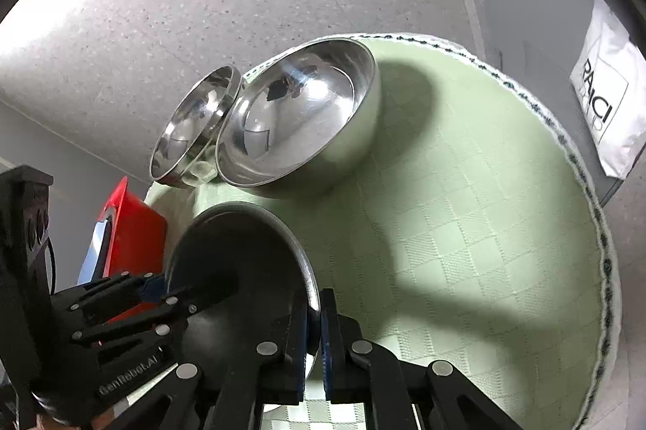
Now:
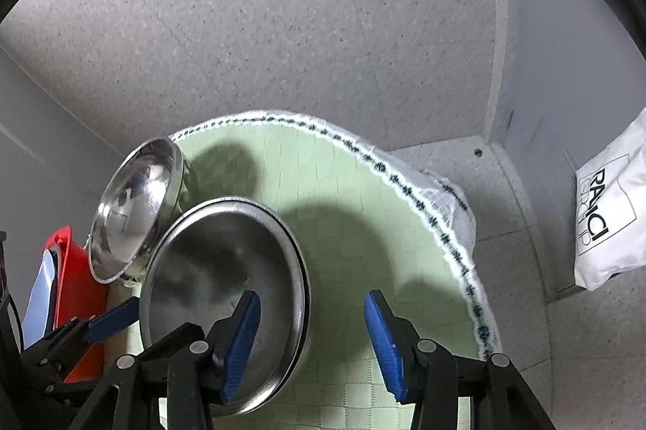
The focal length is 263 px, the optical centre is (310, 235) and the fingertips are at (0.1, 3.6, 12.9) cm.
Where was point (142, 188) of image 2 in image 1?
[201, 108]
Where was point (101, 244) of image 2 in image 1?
[164, 156]
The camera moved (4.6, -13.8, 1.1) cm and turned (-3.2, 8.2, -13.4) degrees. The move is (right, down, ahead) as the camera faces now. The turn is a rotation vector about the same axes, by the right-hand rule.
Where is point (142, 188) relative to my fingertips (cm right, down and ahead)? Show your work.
In image 1: (201, 108)
Lens distortion: too large to triangulate
Depth by eye ≈ 21.9 cm
Right of the camera ≈ -16.8 cm
Down from the camera ≈ -4.7 cm
Offset = (right, down, depth) - fingertips = (-16.8, -4.7, 21.9) - (0.1, 3.6, 12.9) = (-16.9, -8.3, 9.0) cm
Between the fingers? no
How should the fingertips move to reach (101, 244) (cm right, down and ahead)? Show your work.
In image 1: (164, 156)
Lens distortion: too large to triangulate
Depth by eye ≈ 19.7 cm
Right of the camera ≈ -20.7 cm
Down from the camera ≈ 0.9 cm
Offset = (right, down, depth) - fingertips = (-20.7, 0.9, 19.7) - (0.1, 3.6, 12.9) = (-20.8, -2.7, 6.8) cm
Between the fingers? no
